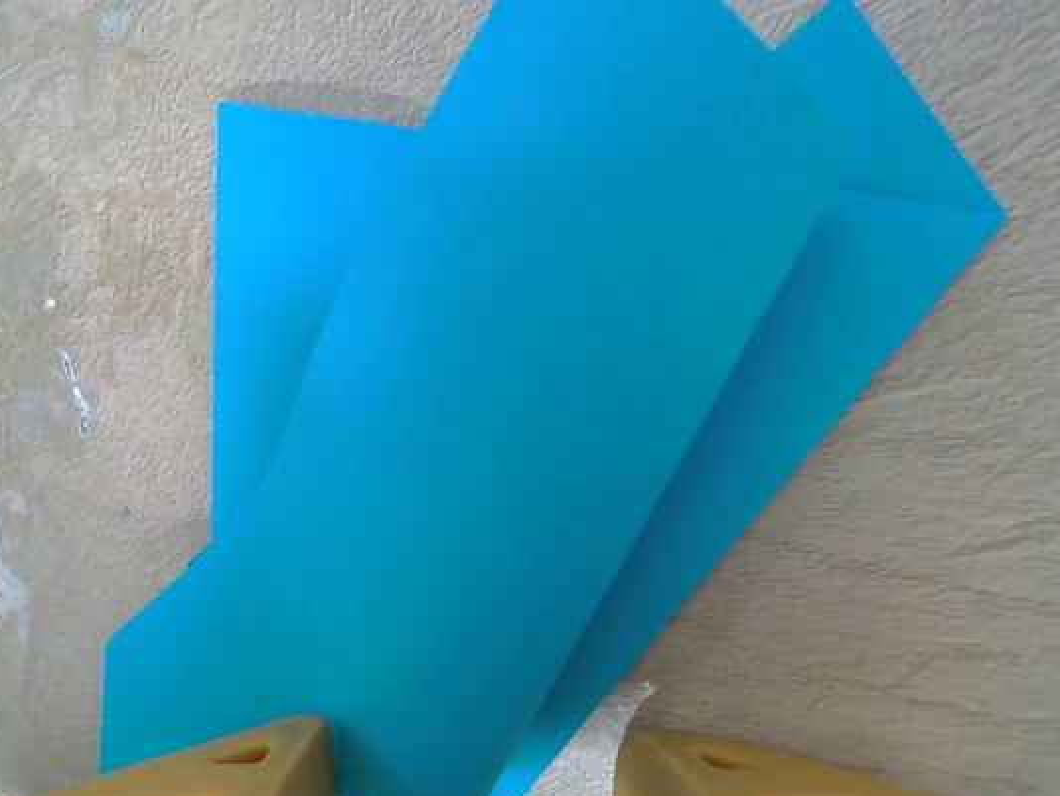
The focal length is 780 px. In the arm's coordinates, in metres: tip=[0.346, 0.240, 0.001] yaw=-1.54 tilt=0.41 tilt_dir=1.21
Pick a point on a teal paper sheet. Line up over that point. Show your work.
Teal paper sheet: at (419, 577)
Going straight down, the gripper lands at: (492, 750)
Error right in the picture ≈ -0.006 m
Error up in the picture ≈ 0.025 m
Picture right, in the arm's axes = (cos(yaw), sin(yaw)) = (cos(-1.54), sin(-1.54)) = (0.031, -1.000)
Picture up, in the arm's axes = (-sin(yaw), cos(yaw)) = (1.000, 0.031)
Move = error right · picture right + error up · picture up = -0.006 · (0.031, -1.000) + 0.025 · (1.000, 0.031) = (0.025, 0.007) m
New position = tip + move = (0.346, 0.240) + (0.025, 0.007) = (0.371, 0.247) m
Distance to move = √(0.025² + 0.007²) = 0.026 m
Lined up before moving (within 0.02 m)? 0.026 ≥ 0.02, so no
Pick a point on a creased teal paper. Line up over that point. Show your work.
Creased teal paper: at (301, 176)
Going straight down, the gripper lands at: (492, 750)
Error right in the picture ≈ -0.022 m
Error up in the picture ≈ 0.066 m
Picture right, in the arm's axes = (cos(yaw), sin(yaw)) = (cos(-1.54), sin(-1.54)) = (0.031, -1.000)
Picture up, in the arm's axes = (-sin(yaw), cos(yaw)) = (1.000, 0.031)
Move = error right · picture right + error up · picture up = -0.022 · (0.031, -1.000) + 0.066 · (1.000, 0.031) = (0.065, 0.024) m
New position = tip + move = (0.346, 0.240) + (0.065, 0.024) = (0.411, 0.264) m
Distance to move = √(0.065² + 0.024²) = 0.069 m
Lined up before moving (within 0.02 m)? 0.069 ≥ 0.02, so no
